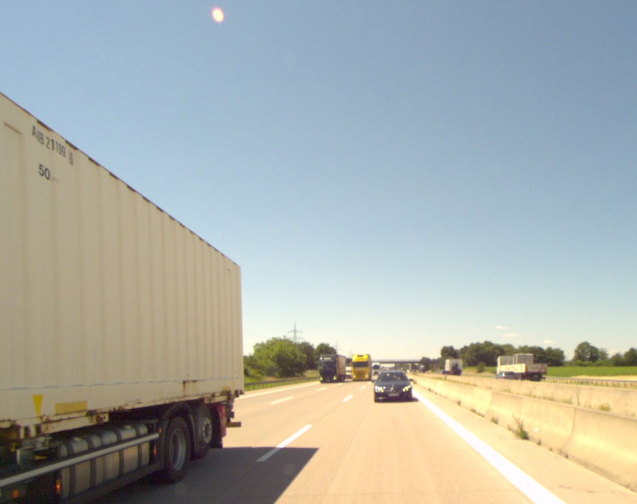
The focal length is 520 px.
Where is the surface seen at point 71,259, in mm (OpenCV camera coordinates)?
(-2349, 132, 5541)

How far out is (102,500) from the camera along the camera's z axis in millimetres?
5410

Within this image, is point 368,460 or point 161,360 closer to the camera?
point 161,360

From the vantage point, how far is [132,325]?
21.5 ft

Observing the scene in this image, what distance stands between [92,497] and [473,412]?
13.7 m

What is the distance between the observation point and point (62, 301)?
17.2ft

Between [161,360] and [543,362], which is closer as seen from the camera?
[161,360]

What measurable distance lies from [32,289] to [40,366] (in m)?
0.66

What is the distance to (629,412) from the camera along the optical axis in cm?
1014

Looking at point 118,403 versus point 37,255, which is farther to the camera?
point 118,403

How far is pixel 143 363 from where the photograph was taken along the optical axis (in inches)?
263

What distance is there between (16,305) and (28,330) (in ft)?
0.81

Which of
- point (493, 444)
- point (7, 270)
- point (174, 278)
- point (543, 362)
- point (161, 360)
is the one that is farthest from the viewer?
point (543, 362)

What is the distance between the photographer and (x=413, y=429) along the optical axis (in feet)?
42.9

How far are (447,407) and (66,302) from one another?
56.4 feet

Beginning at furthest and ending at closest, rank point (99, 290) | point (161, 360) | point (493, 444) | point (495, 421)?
point (495, 421), point (493, 444), point (161, 360), point (99, 290)

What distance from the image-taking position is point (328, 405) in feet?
77.1

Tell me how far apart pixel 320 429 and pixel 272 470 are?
234 inches

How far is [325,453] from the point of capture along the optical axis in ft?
32.7

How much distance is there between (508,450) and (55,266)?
8.01 metres

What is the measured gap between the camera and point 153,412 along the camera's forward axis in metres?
6.71

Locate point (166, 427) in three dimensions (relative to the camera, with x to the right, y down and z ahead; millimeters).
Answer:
(-2076, 2409, 7157)

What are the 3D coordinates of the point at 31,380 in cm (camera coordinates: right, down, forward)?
(-243, 113, 469)
